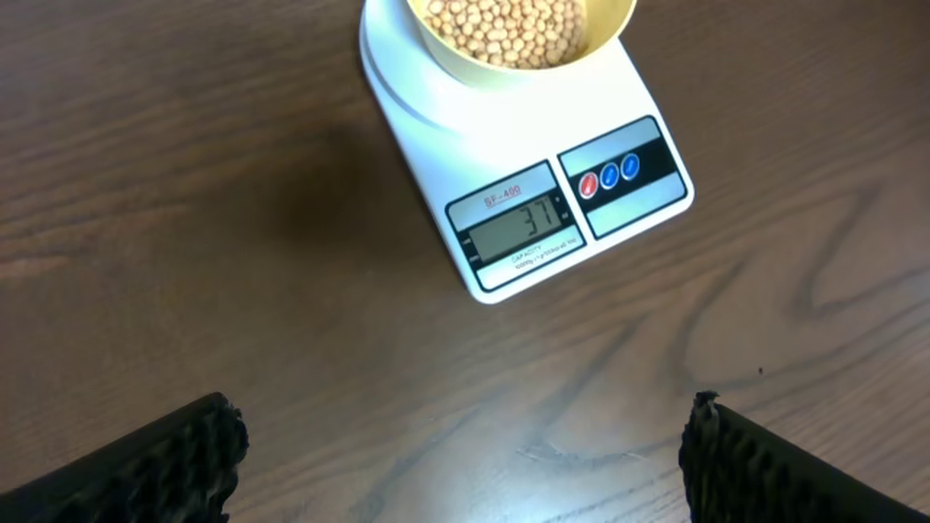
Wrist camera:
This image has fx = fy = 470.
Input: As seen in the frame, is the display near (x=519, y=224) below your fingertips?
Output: No.
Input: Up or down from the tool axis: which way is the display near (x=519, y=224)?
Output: It's down in the gripper's frame.
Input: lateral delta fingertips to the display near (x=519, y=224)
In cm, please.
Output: Should be 2.9 cm to the right.
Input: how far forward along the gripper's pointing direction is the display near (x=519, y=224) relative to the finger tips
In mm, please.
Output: 182 mm ahead.
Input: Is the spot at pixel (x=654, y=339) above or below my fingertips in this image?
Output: In the image, the spot at pixel (x=654, y=339) is above the fingertips.
